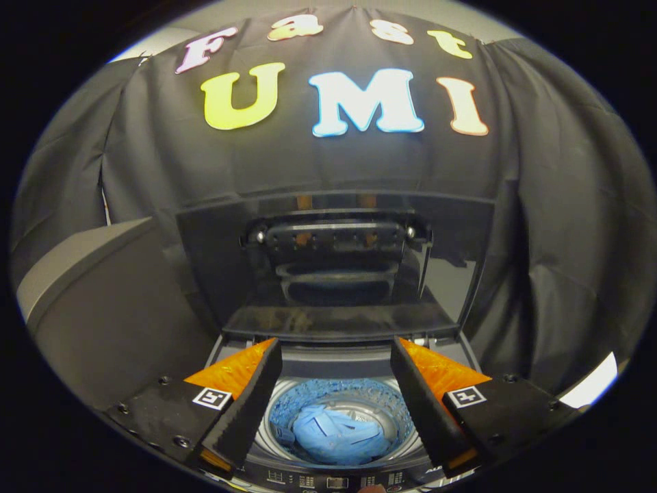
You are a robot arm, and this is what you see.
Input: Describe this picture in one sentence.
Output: A fisheye view past two gripper fingers shows an open machine with a round tub holding blue cloth, in front of a dark curtain with colourful letters on it.
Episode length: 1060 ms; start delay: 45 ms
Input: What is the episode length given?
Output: 1060 ms
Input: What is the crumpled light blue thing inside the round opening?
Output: A piece of cloth
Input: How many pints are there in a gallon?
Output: 8 pints
Input: The point near 337,236 — depth, in millimeters? Return JSON.
Output: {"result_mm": 207}
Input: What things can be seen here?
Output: Gripper fingers with orange parts and square markers, an open lid, a round tub, blue cloth, a dark curtain and colourful letters.
Input: Find the depth of point 239,130. Use millimeters. Return JSON.
Output: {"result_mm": 628}
Input: Estimate depth: point 384,148. Use millimeters. Return JSON.
Output: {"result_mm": 628}
Input: Tell me the distance between point 442,100 and the dark glossy hinged lid near 334,274. Use millimeters. Return JSON.
Output: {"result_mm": 773}
